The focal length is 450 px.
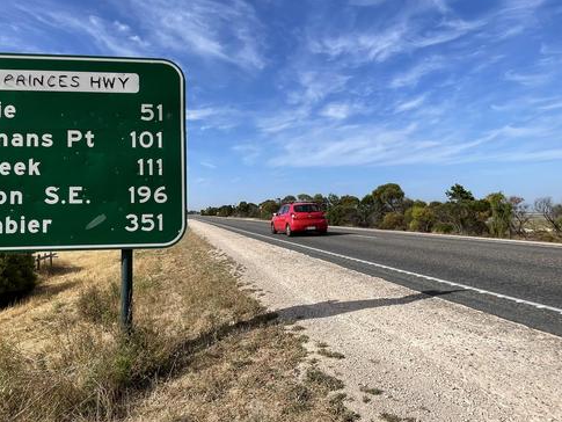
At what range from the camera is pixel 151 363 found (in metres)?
3.95

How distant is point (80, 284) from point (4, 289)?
9.69ft

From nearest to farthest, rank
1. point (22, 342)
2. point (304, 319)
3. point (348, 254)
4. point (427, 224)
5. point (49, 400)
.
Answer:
point (49, 400)
point (304, 319)
point (22, 342)
point (348, 254)
point (427, 224)

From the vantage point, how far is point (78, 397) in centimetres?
331

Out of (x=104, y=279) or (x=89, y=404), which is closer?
(x=89, y=404)

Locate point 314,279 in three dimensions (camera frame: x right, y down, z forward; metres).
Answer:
(0.64, 1.34, 8.81)

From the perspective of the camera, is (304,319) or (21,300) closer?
(304,319)

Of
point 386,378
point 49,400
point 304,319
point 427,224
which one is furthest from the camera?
point 427,224

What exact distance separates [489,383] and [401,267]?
6910mm

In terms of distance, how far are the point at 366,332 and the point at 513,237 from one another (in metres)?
19.2

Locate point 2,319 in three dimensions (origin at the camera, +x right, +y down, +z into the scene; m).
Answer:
(-7.26, 2.83, 11.13)

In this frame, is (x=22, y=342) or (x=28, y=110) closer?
(x=28, y=110)

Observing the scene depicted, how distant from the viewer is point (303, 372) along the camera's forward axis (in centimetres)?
392

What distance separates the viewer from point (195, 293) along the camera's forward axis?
297 inches

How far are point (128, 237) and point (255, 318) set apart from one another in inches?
90.2

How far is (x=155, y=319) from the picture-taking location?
633 cm

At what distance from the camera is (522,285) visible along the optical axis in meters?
7.96

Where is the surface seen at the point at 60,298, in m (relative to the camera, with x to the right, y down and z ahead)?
(-6.18, 2.46, 12.10)

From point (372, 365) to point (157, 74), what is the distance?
3.40 metres

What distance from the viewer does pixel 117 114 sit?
4145mm

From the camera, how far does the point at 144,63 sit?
4231mm

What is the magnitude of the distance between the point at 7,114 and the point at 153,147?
1306 mm

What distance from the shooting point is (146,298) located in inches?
314
